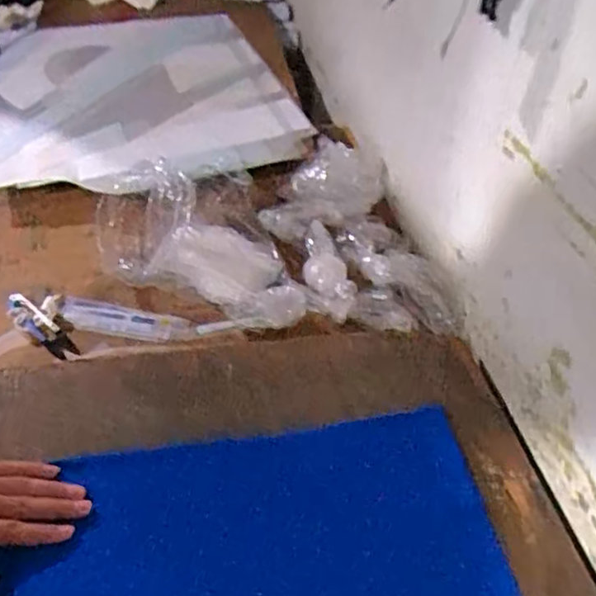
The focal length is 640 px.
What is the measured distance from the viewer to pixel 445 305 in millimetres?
805

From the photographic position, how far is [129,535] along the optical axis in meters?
0.56

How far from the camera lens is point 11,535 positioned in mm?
539

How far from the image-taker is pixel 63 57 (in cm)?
113.2

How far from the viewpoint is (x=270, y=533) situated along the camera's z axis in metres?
0.59

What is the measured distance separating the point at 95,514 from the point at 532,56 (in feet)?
1.93

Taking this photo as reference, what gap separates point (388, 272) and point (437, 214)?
106mm

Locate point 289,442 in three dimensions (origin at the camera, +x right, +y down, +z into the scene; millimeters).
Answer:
(-9, 146, 650)

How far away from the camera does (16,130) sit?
3.013 feet

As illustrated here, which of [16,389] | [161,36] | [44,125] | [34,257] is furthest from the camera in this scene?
[161,36]

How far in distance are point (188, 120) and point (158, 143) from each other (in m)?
0.07

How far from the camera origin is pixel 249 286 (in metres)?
0.81

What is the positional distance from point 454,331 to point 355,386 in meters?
0.17

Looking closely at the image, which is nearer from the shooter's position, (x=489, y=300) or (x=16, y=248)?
(x=489, y=300)

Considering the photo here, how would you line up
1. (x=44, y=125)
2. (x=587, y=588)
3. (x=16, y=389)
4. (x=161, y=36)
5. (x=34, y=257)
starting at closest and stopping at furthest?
1. (x=587, y=588)
2. (x=16, y=389)
3. (x=34, y=257)
4. (x=44, y=125)
5. (x=161, y=36)

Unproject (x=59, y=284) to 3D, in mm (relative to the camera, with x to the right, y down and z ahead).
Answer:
(-310, -18, 816)

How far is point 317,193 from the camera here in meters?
0.92

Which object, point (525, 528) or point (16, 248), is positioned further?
point (16, 248)

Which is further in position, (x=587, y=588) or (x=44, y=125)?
(x=44, y=125)

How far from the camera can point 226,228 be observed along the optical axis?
890mm

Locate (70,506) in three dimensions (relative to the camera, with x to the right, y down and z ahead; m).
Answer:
(-0.204, 0.187, 0.568)

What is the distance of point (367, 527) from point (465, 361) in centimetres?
24.9

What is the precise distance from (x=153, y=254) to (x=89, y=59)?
0.57 m
